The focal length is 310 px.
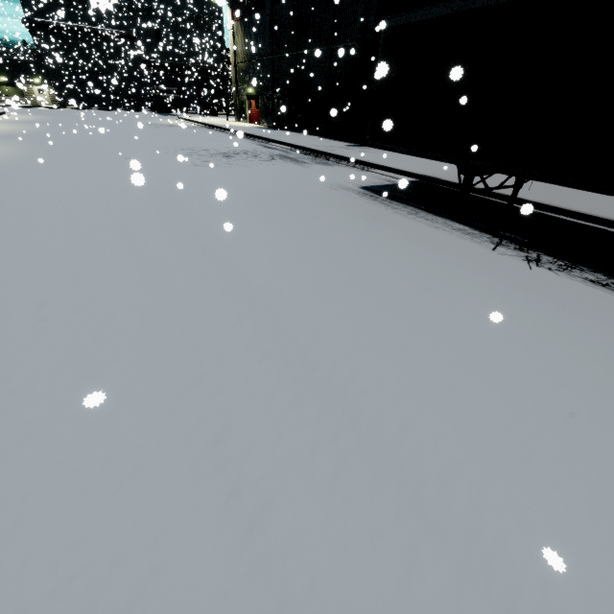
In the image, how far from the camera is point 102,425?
234 cm

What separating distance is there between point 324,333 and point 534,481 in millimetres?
2092

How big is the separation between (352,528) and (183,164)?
12.9 m

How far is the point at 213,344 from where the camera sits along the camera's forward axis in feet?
10.4

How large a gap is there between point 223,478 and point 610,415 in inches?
127

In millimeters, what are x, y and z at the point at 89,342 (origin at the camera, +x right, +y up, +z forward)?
(-2198, -364, 3105)

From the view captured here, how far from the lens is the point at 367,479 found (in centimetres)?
209

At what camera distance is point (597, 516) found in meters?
1.96

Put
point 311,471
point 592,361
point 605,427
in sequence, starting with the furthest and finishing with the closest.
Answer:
point 592,361
point 605,427
point 311,471

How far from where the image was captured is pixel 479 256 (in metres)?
5.49

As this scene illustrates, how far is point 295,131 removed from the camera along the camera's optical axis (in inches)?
973

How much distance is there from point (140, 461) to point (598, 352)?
14.9ft

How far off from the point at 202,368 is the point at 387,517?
191 cm

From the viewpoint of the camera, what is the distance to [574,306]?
417cm

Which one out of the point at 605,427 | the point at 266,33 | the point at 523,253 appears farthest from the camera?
the point at 266,33

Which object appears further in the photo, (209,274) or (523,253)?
(523,253)

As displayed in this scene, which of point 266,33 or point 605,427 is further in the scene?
point 266,33

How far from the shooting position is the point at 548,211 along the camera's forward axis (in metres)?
8.04

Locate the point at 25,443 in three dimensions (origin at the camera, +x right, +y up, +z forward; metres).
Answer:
(-2.01, -0.97, 2.19)

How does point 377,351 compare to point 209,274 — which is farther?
point 209,274

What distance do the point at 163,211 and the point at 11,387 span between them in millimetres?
5090

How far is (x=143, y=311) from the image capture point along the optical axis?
360 cm

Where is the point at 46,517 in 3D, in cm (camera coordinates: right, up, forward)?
(-154, -124, 181)
